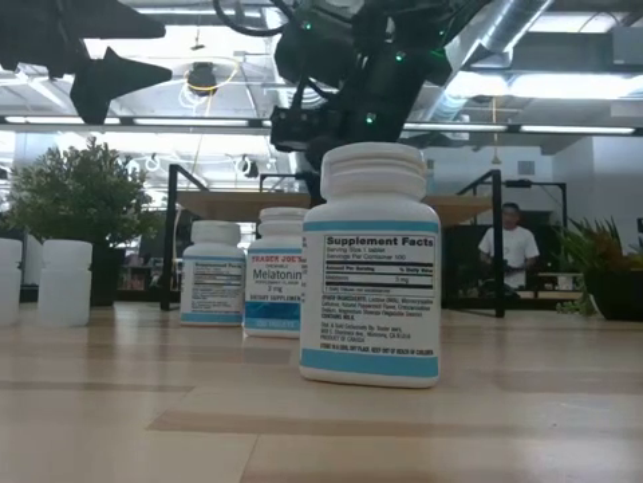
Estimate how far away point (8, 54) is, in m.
0.388
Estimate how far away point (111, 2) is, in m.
0.376
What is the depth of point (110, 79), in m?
0.431
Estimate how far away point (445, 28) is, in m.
0.387
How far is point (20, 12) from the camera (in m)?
0.371
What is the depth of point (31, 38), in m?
0.376
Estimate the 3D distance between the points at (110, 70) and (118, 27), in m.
0.075
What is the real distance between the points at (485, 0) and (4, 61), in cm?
44.4
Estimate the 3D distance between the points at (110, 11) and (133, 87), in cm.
7.5
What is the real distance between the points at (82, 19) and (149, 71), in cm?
8.7
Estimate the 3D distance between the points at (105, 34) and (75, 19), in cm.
2.5
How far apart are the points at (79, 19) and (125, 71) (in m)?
0.083
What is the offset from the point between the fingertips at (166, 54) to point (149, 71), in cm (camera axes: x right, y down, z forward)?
-2.4, 0.9, 2.0
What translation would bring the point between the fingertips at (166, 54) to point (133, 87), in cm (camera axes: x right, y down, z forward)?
-4.0, 2.5, 1.9
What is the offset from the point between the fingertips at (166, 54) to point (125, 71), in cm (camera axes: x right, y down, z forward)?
-4.7, 1.0, 1.8
